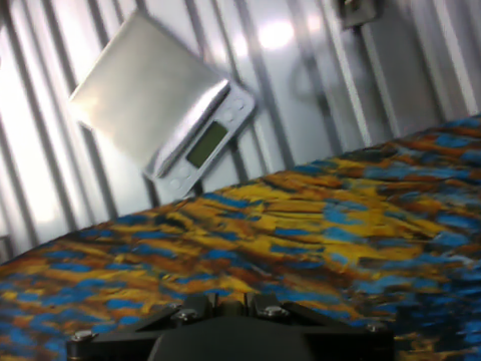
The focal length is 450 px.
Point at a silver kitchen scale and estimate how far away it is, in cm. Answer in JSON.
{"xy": [162, 104], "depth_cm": 35.8}
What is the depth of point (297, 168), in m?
0.359
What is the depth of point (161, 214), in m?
0.380
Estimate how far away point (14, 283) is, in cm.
40.9
